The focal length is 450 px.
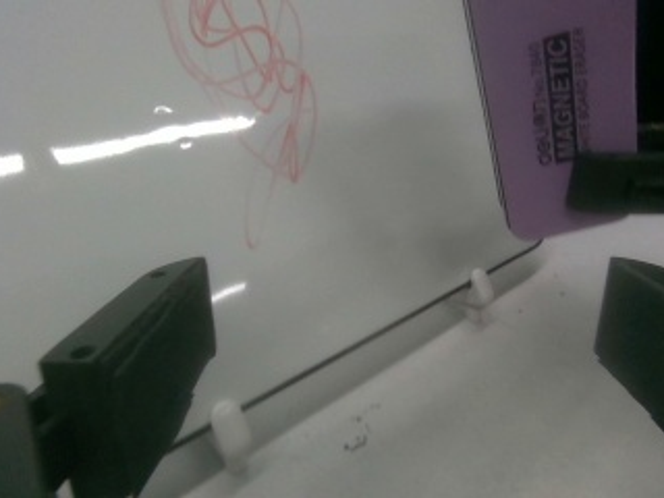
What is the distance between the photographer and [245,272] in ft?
0.651

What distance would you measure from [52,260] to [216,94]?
0.310 ft

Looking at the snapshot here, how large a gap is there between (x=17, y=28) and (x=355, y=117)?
0.479 feet

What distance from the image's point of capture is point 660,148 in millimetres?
184

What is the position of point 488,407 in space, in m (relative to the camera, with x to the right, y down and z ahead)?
(0.084, 0.085, 0.235)

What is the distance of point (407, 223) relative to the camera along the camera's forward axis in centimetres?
25.3

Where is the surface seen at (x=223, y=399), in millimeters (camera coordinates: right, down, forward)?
(-44, 61, 186)

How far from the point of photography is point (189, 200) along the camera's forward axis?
0.623ft

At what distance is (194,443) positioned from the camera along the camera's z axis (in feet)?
0.667

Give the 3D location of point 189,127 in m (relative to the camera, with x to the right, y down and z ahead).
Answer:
(-0.060, -0.051, 0.194)

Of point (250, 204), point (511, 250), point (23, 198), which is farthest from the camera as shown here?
point (511, 250)

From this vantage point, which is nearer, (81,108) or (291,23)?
(81,108)

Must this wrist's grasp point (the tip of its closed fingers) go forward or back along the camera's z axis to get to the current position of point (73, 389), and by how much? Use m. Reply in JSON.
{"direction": "back", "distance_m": 0.052}

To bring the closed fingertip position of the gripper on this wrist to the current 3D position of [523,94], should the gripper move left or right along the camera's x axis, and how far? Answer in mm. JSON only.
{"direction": "right", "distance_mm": 55}

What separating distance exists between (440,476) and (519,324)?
0.418ft

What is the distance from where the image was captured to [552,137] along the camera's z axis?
0.166 meters

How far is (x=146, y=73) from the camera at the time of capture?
0.187m

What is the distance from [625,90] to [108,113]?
194 millimetres

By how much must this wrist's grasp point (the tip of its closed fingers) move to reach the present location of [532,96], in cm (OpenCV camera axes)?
(5.8, -6.5, 5.1)

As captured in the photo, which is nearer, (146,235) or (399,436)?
(146,235)

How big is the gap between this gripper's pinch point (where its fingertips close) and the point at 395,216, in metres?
0.139

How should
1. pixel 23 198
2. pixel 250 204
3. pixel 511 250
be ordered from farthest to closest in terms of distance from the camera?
pixel 511 250, pixel 250 204, pixel 23 198

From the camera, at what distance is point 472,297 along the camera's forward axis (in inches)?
10.89

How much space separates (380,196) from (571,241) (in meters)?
0.232

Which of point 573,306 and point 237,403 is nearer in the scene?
point 237,403

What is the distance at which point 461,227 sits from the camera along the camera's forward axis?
27.7 cm

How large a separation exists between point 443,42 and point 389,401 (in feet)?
0.742
